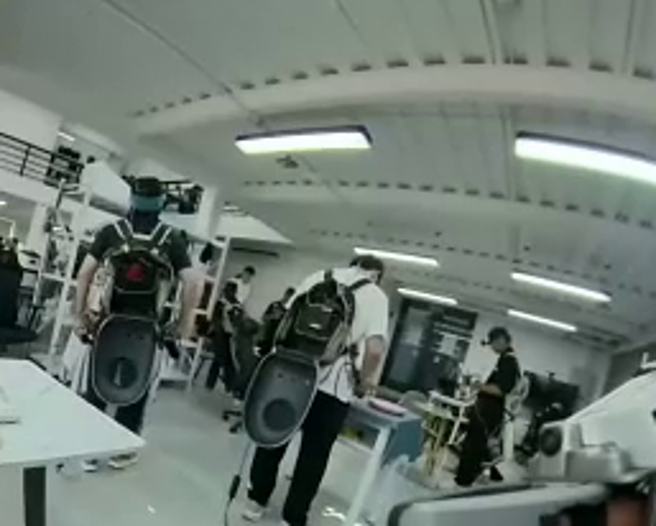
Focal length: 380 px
farther from camera (pixel (259, 517) vs pixel (481, 210)): Pixel (481, 210).
farther from camera (pixel (246, 358) vs pixel (243, 80)): Pixel (246, 358).
farther from camera (pixel (162, 427) vs pixel (236, 118)): Pixel (236, 118).
Euclidean pixel (259, 517)–pixel (162, 427): 4.6 ft.
viewer distance to pixel (47, 88): 10.5 ft.
